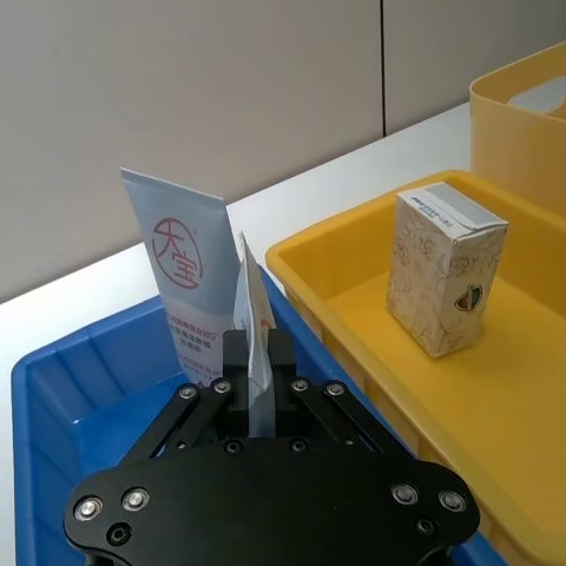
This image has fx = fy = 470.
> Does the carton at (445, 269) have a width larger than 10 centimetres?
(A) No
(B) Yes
(A)
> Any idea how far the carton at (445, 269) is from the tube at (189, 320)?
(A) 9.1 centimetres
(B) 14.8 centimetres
(B)
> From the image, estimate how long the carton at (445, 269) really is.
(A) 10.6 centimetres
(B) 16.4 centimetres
(A)
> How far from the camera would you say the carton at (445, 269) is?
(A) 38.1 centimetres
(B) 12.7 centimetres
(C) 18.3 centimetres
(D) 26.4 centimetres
(D)
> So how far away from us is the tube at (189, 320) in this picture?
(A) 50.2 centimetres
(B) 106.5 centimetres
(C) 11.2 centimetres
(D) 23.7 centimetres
(D)
